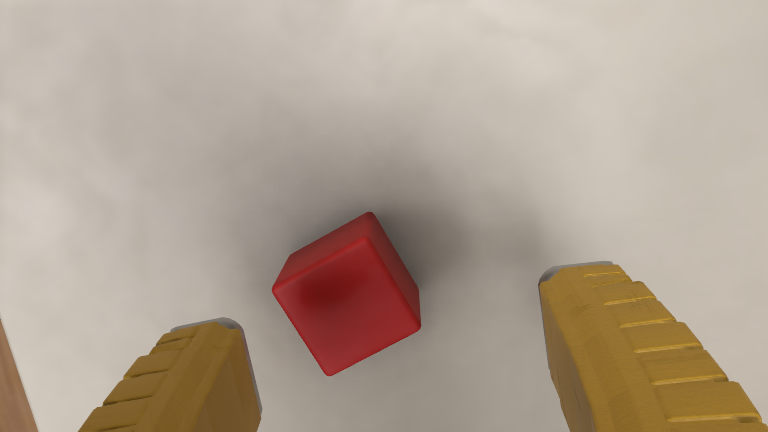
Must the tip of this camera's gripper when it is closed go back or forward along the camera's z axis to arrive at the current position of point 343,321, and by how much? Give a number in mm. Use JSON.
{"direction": "forward", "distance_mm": 38}

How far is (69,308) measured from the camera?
0.24m

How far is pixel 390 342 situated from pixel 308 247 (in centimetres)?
4.4

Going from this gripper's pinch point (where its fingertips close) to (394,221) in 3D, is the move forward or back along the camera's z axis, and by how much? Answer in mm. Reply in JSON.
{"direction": "forward", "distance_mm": 65}

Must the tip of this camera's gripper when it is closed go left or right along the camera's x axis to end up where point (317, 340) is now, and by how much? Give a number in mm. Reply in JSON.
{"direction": "left", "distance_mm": 23}

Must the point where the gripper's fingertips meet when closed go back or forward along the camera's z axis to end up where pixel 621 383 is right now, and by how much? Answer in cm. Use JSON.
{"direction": "back", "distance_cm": 5.9}

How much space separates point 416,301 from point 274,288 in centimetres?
4.6

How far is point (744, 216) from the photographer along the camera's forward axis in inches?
8.93

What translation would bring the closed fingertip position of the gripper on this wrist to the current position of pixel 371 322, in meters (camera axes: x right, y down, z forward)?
(-0.007, -0.001, 0.037)

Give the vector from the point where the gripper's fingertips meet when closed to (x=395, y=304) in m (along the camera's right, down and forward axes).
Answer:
(0.000, -0.007, 0.036)

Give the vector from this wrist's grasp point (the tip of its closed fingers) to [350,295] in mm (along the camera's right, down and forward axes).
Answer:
(-13, -9, 35)

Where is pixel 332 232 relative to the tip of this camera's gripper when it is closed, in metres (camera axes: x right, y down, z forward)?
(-0.020, -0.028, 0.062)

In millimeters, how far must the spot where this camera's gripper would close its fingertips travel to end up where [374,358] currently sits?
80

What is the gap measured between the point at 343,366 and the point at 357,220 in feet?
0.16

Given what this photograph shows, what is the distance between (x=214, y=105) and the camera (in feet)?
0.73

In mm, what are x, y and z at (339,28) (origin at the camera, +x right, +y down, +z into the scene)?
(-14, -60, 216)

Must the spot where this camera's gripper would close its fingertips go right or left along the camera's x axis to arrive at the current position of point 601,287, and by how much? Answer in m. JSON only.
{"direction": "right", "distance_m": 0.043}

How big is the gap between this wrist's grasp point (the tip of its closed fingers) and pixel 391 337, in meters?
0.04

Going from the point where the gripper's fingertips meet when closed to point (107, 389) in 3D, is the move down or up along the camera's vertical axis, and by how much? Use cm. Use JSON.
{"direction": "down", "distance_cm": 3.1}

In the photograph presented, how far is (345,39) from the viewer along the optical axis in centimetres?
21.6
